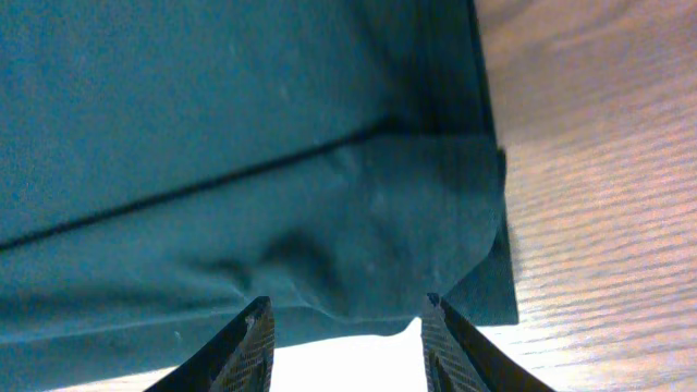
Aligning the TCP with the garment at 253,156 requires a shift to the left.
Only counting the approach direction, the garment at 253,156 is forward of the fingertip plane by 0.099m.
